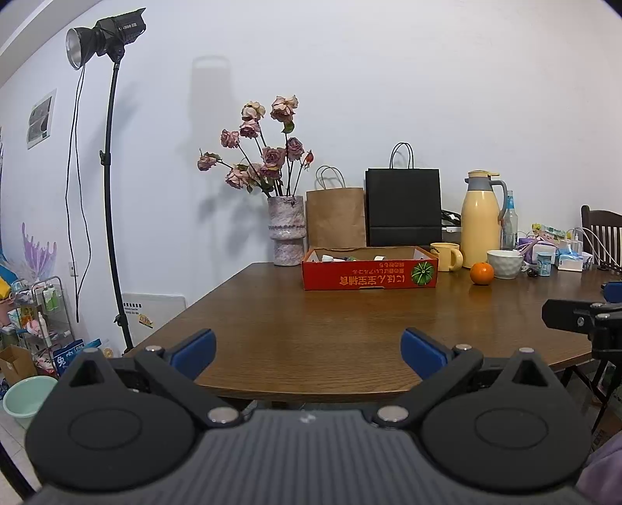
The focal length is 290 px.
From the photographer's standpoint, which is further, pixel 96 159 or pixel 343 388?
pixel 96 159

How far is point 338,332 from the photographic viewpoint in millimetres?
463

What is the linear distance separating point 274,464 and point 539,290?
77.7 cm

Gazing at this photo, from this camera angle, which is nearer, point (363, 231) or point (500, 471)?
point (500, 471)

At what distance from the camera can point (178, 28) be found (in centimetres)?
98.7

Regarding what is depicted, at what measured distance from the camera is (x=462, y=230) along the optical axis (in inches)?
33.50

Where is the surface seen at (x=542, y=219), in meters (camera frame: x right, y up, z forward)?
(1.023, 0.172, 0.964)

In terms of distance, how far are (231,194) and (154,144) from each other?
47.3 cm

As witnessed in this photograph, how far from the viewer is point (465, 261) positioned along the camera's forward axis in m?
0.846

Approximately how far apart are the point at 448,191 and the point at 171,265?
3.948 feet

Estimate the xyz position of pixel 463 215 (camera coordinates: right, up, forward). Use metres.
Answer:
(0.502, 0.140, 0.844)

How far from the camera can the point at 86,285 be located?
128.4 centimetres

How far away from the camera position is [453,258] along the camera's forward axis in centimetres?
79.6

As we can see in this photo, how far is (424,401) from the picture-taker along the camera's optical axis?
6.4 centimetres

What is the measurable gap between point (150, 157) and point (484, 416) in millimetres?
1401

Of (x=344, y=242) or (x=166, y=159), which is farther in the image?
(x=166, y=159)

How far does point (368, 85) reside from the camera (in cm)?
97.1
